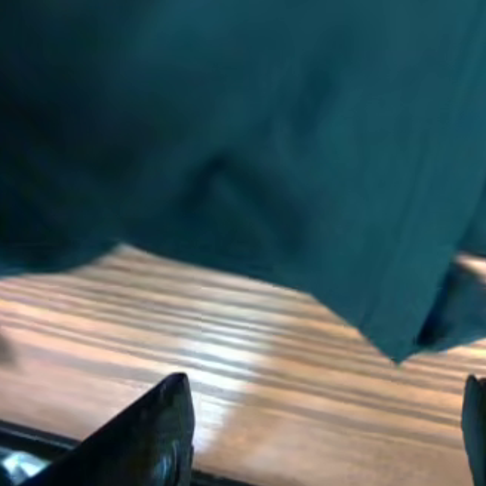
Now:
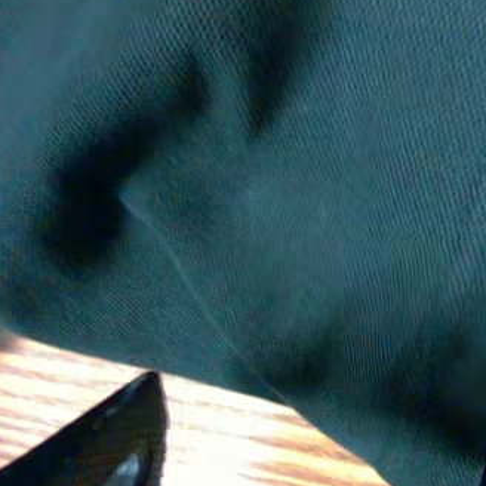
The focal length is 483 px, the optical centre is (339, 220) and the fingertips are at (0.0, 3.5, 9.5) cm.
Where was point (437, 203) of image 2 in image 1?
[394, 198]
